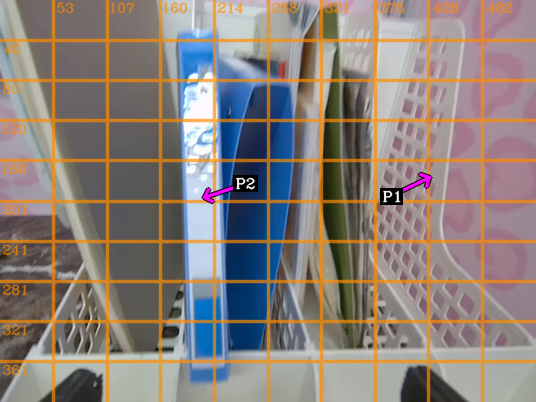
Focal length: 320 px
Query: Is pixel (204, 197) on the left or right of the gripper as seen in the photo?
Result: left
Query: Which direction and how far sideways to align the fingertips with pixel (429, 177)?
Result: 185 mm to the right
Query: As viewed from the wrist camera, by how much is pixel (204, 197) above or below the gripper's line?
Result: 25 mm up
